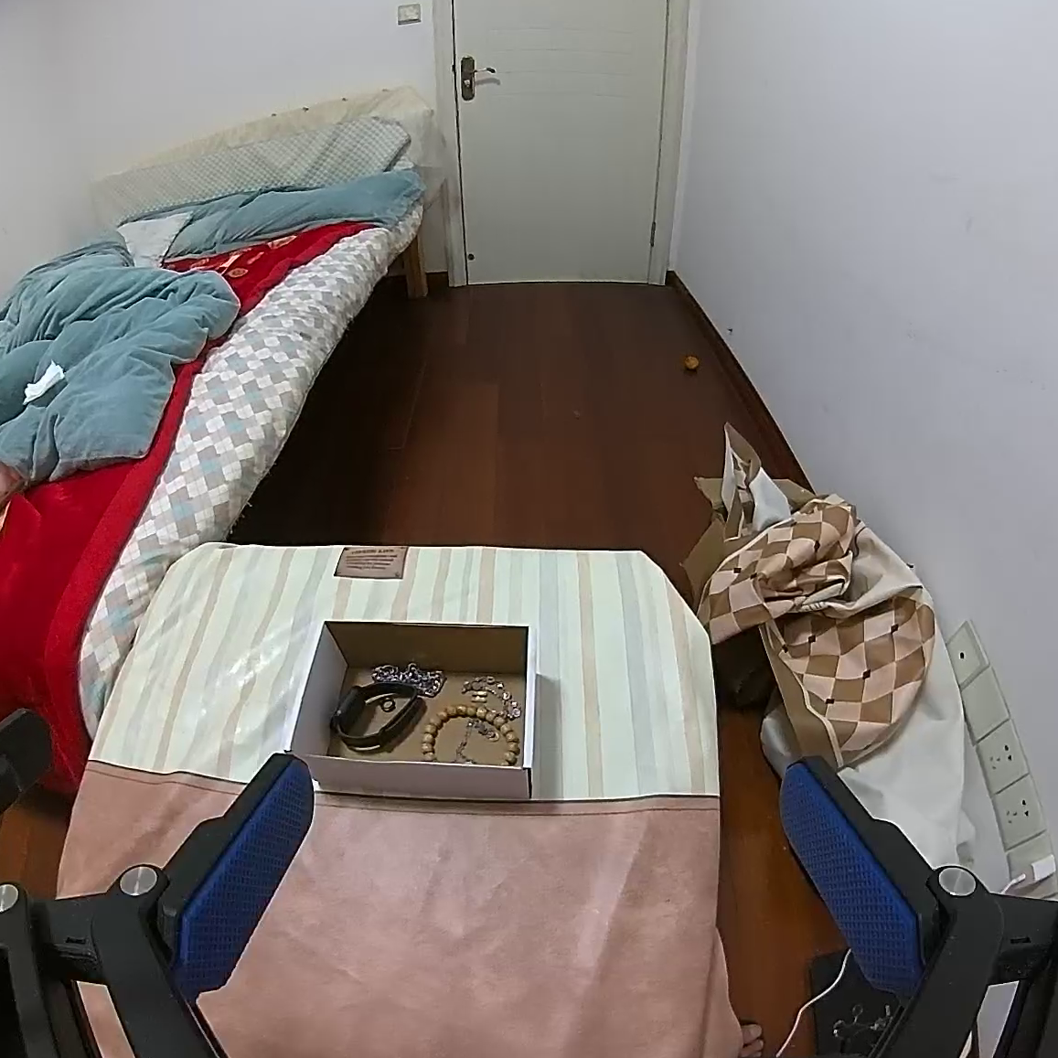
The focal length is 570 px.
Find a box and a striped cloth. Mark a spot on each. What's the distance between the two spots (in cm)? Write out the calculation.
Box: pixel (344, 652), depth ≈ 47.9 cm
Striped cloth: pixel (207, 693), depth ≈ 47.3 cm
Gap in the image plane ≈ 15.7 cm
Depth gap = 47.9 - 47.3 = 0.6 cm
Straight-line distance = √(gap in the image plane² + depth gap²) = √(15.7² + 0.6²) = 15.7 cm
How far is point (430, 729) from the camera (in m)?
0.46
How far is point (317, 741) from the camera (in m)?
0.42
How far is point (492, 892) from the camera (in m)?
0.38
